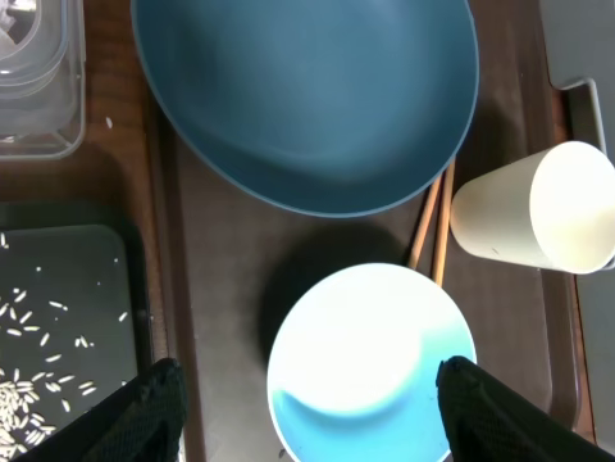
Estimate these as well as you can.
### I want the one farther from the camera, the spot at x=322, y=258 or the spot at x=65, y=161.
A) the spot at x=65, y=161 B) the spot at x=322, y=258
B)

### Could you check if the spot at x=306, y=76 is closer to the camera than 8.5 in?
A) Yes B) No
B)

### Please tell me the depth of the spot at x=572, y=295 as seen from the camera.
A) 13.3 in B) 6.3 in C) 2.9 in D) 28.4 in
A)

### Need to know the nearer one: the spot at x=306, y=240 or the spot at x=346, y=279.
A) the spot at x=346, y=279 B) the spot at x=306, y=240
A)

